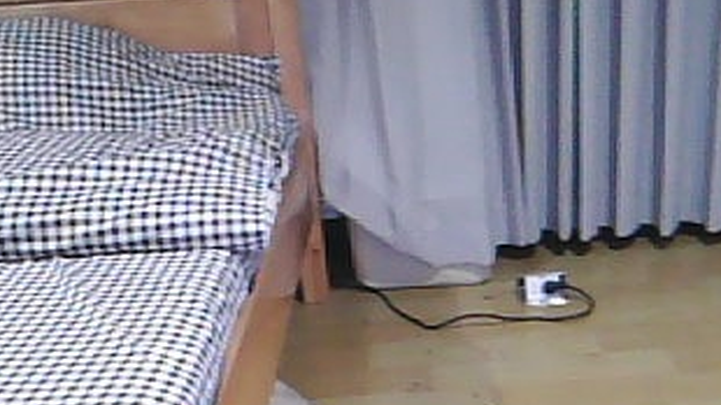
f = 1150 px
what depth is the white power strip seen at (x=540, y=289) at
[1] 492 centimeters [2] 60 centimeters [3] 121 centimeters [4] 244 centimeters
4
